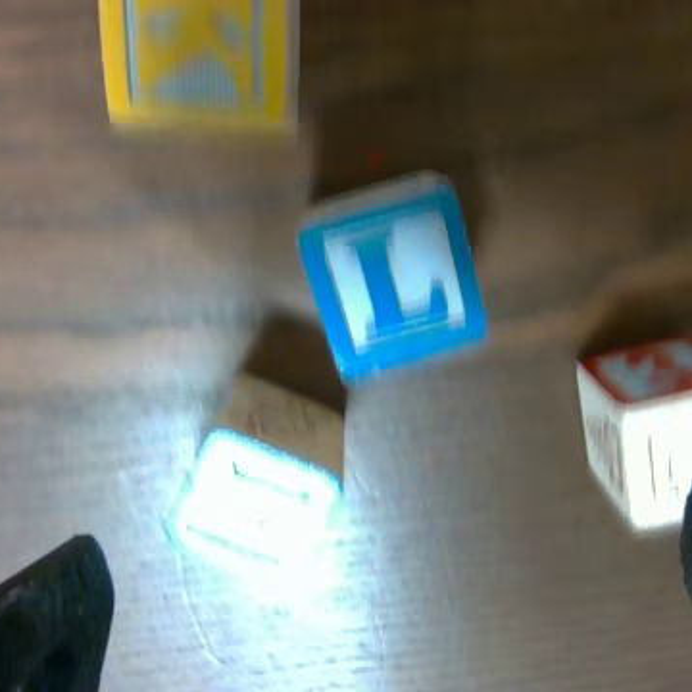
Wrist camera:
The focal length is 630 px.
Q: Is the pointing axis of your fingers within 2 centimeters of the block at (383, 237)? True or false?
A: False
Q: Is the pointing axis of your fingers within 4 centimeters of the yellow-faced cube at (200, 54)? True or false?
A: False
Q: Is the pointing axis of your fingers within 1.2 centimeters of the blue-edged cube at (260, 498)? True or false?
A: False
